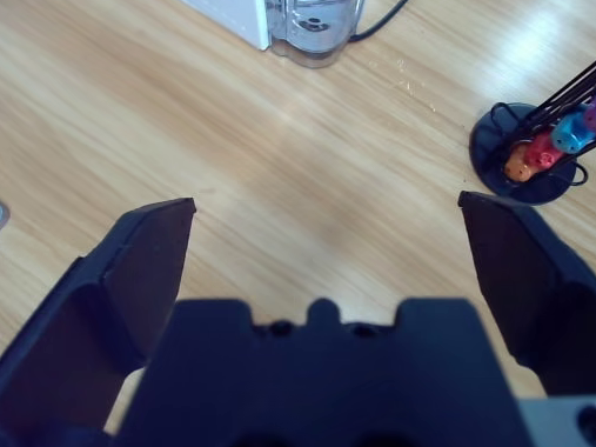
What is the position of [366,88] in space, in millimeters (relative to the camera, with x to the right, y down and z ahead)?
(72, -142, 361)

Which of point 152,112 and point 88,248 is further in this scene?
point 152,112

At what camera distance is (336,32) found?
32.6cm

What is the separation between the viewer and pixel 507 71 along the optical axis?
367 millimetres

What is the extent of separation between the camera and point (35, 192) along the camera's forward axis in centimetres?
33.5

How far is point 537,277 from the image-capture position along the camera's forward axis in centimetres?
7.5

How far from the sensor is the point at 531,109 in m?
0.347

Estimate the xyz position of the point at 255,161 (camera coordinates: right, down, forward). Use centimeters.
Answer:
(-4.1, -6.0, 34.4)

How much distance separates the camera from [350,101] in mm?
358

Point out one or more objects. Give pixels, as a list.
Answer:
- black wire rack [536, 154]

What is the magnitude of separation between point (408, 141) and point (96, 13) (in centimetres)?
35.3

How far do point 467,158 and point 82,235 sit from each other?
1.233ft

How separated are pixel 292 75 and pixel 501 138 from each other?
22.4 cm

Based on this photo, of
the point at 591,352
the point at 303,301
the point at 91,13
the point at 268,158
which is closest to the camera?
the point at 591,352

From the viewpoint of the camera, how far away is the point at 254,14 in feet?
1.047

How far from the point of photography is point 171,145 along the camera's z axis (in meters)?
0.346

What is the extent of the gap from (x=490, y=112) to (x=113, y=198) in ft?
1.251

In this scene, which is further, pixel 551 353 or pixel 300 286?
pixel 300 286
